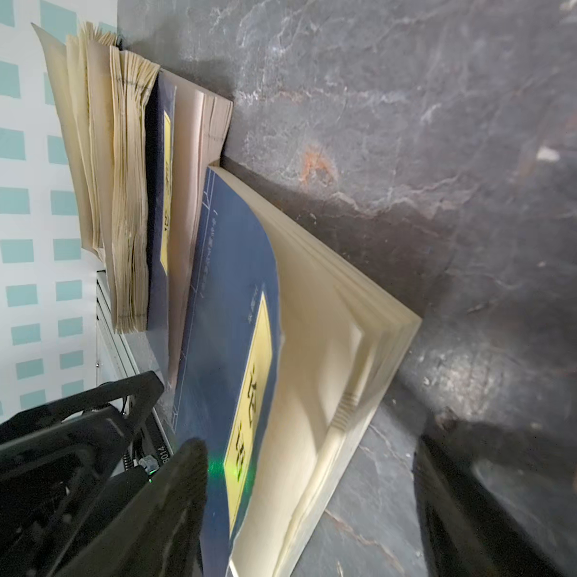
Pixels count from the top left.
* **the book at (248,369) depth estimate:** 125 mm
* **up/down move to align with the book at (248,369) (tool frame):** up 1 mm
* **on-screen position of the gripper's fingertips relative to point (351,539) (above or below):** above
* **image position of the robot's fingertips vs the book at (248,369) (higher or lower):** lower
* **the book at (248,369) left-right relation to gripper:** left
